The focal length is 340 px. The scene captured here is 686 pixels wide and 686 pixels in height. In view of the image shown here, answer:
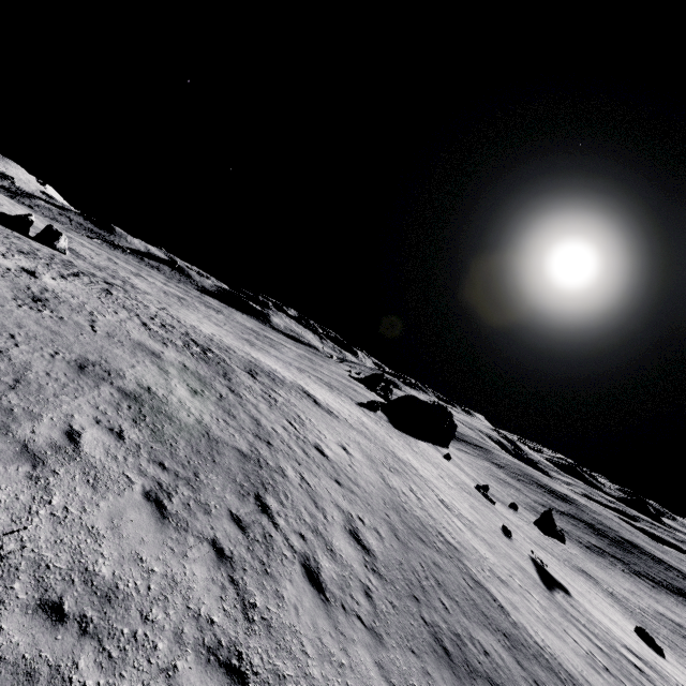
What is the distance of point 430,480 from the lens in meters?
26.9

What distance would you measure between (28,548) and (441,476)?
33.2 m

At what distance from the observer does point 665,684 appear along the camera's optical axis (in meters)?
19.1

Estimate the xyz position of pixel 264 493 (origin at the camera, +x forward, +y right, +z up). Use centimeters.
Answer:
(1010, -232, -444)

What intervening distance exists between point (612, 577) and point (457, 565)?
181 feet

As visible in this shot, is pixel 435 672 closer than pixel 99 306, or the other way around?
pixel 435 672

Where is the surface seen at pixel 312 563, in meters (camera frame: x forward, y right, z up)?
(8.80, -0.78, -5.65)

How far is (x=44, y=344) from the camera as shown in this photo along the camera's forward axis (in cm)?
1048

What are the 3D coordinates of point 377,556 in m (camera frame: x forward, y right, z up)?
(11.06, 1.12, -6.90)

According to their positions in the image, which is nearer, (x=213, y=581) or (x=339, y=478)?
(x=213, y=581)

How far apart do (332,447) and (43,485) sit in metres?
13.2

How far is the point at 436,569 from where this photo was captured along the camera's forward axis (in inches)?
499

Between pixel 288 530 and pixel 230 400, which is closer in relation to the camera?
pixel 288 530

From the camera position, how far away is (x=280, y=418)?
17.3 m

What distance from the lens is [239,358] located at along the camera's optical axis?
26.2 m

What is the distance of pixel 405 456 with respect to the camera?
30.0m

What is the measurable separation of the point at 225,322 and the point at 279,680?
65.7 meters

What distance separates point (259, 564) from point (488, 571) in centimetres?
1317

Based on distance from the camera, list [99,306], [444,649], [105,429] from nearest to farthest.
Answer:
[105,429] → [444,649] → [99,306]

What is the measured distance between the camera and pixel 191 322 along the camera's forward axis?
105 feet

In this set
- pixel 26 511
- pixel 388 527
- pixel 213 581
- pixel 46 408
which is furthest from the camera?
pixel 388 527

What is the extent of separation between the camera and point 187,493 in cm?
829

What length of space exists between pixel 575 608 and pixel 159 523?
2666 centimetres
